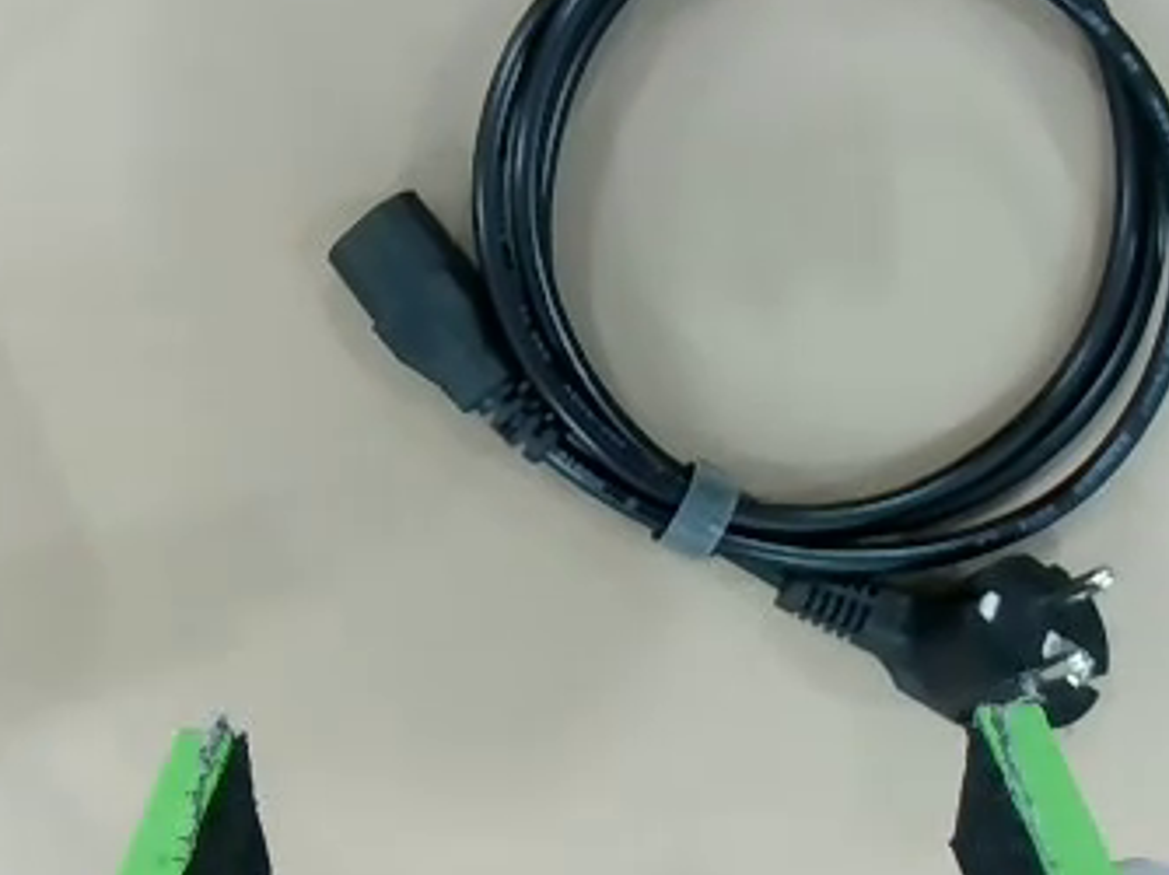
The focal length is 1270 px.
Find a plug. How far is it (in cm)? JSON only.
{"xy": [1006, 635], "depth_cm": 24.2}
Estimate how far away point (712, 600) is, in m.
0.27
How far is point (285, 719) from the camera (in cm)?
27.8
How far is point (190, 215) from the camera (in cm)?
26.6
